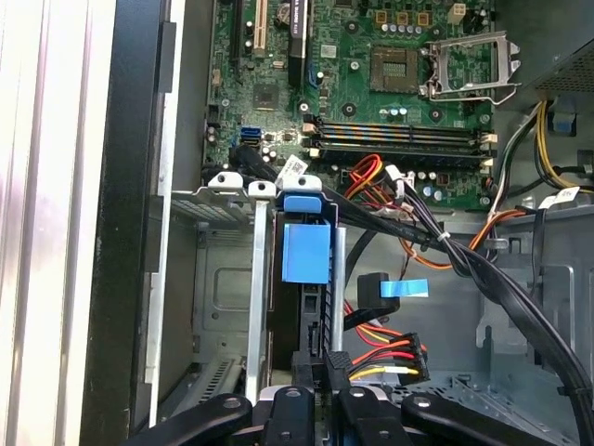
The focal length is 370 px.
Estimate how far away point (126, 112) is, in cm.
14.9
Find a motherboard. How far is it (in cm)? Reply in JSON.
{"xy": [318, 81], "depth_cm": 31.0}
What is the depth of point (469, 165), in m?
0.306
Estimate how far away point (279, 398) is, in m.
0.110
